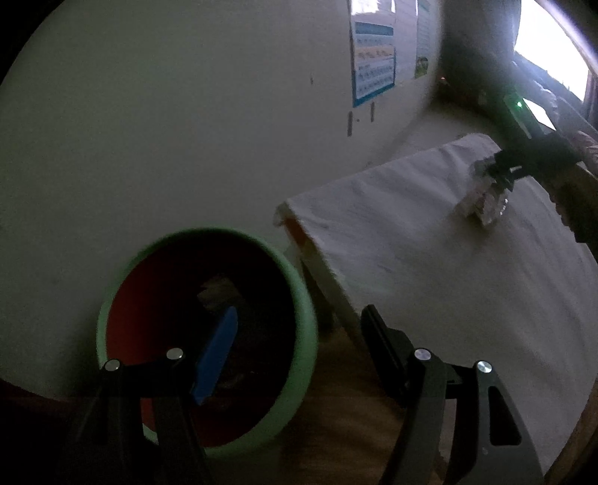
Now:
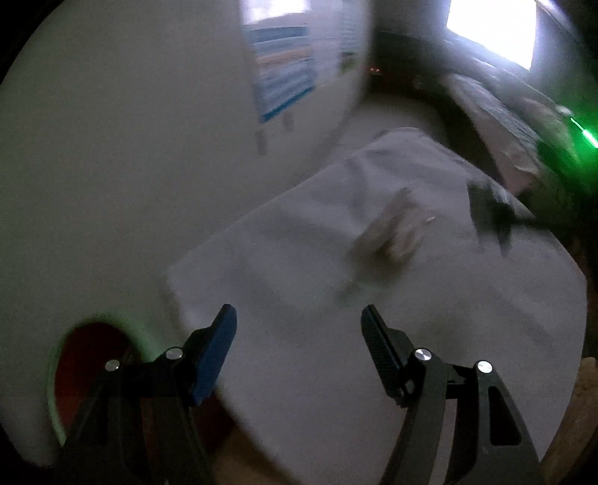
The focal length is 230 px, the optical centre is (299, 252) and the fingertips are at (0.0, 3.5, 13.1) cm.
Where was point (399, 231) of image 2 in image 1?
[484, 207]
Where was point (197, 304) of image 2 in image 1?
[322, 228]
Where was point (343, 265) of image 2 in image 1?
[445, 222]
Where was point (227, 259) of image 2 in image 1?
[349, 199]
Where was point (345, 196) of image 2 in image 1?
[442, 174]
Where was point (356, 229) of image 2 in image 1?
[454, 199]
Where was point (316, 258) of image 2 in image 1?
[425, 212]
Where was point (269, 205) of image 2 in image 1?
[380, 167]
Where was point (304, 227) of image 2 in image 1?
[414, 189]
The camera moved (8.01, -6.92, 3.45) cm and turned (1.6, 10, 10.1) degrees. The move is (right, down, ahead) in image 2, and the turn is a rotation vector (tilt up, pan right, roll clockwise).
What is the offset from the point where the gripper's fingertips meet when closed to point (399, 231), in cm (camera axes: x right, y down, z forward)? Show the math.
Same point in image 1: (484, 207)
Lens distortion: too large to triangulate
Depth ≈ 24.0 cm
Right of the camera ≈ 11.1 cm
Down from the camera ≈ -2.3 cm
Offset = (right, down, depth) − fingertips = (11.1, -2.3, 24.0) − (0.0, 3.5, 13.1) = (11.1, -5.8, 10.9) cm
Between the fingers? no
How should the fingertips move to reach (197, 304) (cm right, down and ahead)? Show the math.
Same point in image 1: (322, 228)
Lens distortion: too large to triangulate
Depth ≈ 20.9 cm
Right of the camera ≈ -10.2 cm
Down from the camera ≈ 5.2 cm
Offset = (right, down, depth) − fingertips = (-10.2, 5.2, 20.9) − (0.0, 3.5, 13.1) = (-10.2, 1.7, 7.8) cm
Between the fingers? no
